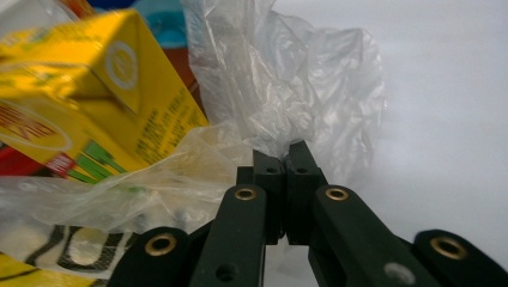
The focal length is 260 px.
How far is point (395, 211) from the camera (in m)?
0.129
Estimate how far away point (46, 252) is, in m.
0.116
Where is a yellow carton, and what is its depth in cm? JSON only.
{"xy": [100, 110], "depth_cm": 7.8}
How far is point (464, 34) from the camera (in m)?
0.185
